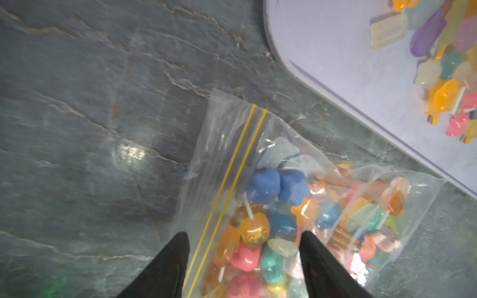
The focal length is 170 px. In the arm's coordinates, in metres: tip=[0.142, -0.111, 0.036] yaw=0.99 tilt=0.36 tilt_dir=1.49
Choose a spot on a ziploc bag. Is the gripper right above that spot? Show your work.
Ziploc bag: pixel (246, 252)
Spot straight below the gripper: (228, 212)
Gap right in the image ≈ 0.008 m
Gap up in the image ≈ -0.021 m
Image right, in the arm's axes = (cos(yaw), sin(yaw)) = (cos(0.99), sin(0.99)) = (0.549, 0.836)
Image up, in the arm's axes = (-sin(yaw), cos(yaw)) = (-0.836, 0.549)
Move = gap right × image right + gap up × image up = 0.008 × (0.549, 0.836) + (-0.021) × (-0.836, 0.549) = (0.022, -0.005) m
New position = tip + move = (0.142, -0.111) + (0.022, -0.005) = (0.164, -0.116) m
Distance to move = √(0.022² + (-0.005)²) = 0.023 m
Lined up (within 0.02 m)? 0.023 ≥ 0.02, so no
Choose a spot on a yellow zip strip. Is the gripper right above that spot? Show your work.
Yellow zip strip: pixel (254, 106)
Spot straight below the gripper: (228, 212)
Gap right in the image ≈ 0.017 m
Gap up in the image ≈ 0.069 m
Image right, in the arm's axes = (cos(yaw), sin(yaw)) = (cos(0.99), sin(0.99)) = (0.549, 0.836)
Image up, in the arm's axes = (-sin(yaw), cos(yaw)) = (-0.836, 0.549)
Move = gap right × image right + gap up × image up = 0.017 × (0.549, 0.836) + 0.069 × (-0.836, 0.549) = (-0.048, 0.052) m
New position = tip + move = (0.142, -0.111) + (-0.048, 0.052) = (0.094, -0.059) m
Distance to move = √((-0.048)² + 0.052²) = 0.071 m
Lined up (within 0.02 m)? 0.071 ≥ 0.02, so no
